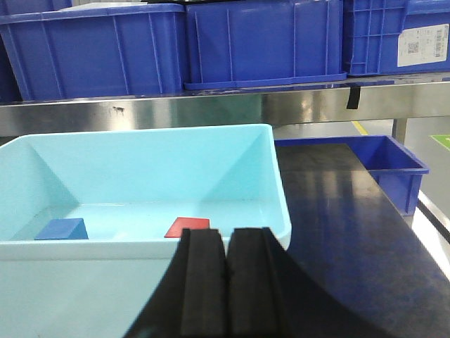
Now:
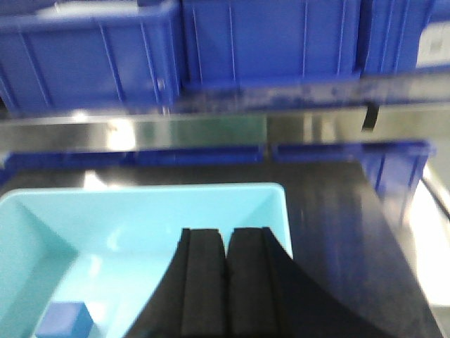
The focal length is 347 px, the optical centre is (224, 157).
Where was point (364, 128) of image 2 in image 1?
[349, 106]
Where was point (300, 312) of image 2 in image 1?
on the gripper
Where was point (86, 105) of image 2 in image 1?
[95, 93]
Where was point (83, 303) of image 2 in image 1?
[82, 219]
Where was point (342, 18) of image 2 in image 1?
[327, 23]
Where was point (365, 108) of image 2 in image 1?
[348, 86]
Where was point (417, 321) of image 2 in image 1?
[400, 241]
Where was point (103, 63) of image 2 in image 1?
[113, 53]
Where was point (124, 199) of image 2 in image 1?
[125, 140]
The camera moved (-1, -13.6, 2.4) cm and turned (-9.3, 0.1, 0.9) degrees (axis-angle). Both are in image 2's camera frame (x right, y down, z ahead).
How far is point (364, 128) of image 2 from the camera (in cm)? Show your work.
Same point in image 1: (349, 106)
Lens distortion: small
Without the rotation = (349, 106) rotated by (9.3, -0.1, -0.9) degrees = (352, 45)
Parallax in y = 45 - 128 = -83 px
Pixels from centre = 45 - 157 = -112 px
Depth = (focal length * move down - pixels from centre * move ahead) / parallax = (347 * (-13.6) - (-112) * 2.4) / (-83) = (-4719.2 - (-268.8)) / (-83) = -4450.4 / (-83) = 53.6 cm
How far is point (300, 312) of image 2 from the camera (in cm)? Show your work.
Same point in image 1: it moves with the camera, so can't triangulate
Depth ~ 7.4 cm
